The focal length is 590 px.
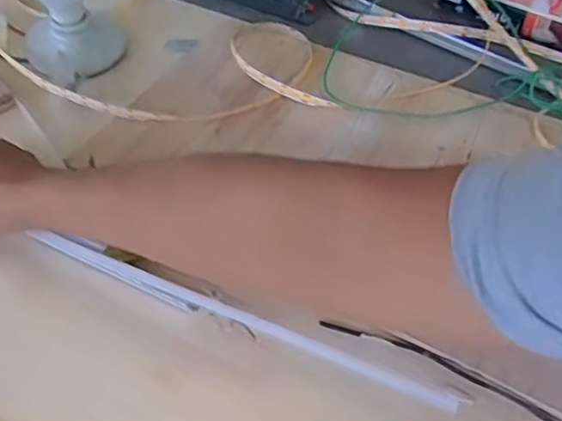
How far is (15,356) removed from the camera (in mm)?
408

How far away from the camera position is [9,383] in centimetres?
39.7

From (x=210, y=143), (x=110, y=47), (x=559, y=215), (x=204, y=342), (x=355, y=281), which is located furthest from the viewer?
(x=110, y=47)

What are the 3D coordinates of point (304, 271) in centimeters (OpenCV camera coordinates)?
(1.2, 3.0, 28.8)

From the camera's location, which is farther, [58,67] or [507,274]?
[58,67]

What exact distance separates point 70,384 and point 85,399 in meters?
0.015

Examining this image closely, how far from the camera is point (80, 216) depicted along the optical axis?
35.3 cm

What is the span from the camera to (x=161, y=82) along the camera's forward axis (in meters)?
0.581

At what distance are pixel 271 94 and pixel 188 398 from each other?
11.07 inches

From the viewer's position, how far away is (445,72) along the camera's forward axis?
1.999 ft

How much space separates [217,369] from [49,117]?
11.37 inches

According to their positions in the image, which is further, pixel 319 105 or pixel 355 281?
pixel 319 105

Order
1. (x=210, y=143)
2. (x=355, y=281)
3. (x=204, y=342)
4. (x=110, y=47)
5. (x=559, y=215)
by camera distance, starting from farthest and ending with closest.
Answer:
(x=110, y=47)
(x=210, y=143)
(x=204, y=342)
(x=355, y=281)
(x=559, y=215)

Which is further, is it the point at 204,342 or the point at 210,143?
the point at 210,143

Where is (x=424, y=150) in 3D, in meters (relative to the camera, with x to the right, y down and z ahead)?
(0.126, -0.053, 0.513)

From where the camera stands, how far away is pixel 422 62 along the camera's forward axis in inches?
24.16

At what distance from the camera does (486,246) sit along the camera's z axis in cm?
21.9

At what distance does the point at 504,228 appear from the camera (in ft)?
0.707

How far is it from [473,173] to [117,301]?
29.3 centimetres

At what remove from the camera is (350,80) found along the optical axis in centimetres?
55.5

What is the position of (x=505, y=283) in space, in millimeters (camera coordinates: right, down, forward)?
(83, 27, 217)

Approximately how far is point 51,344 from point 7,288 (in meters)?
0.058

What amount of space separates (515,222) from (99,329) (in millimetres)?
306
